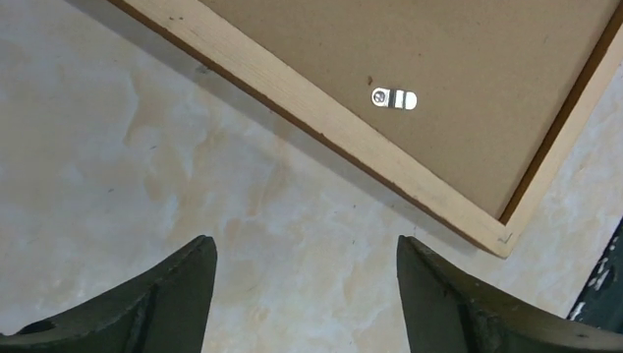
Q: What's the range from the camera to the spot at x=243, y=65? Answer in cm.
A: about 15.5 centimetres
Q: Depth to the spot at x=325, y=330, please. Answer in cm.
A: about 21.5 centimetres
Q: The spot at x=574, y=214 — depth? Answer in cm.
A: about 27.6 centimetres
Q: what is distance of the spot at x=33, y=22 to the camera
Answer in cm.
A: about 14.4 centimetres
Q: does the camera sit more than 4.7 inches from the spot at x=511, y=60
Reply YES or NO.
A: YES
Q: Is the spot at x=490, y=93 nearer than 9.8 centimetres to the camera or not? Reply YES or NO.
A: NO
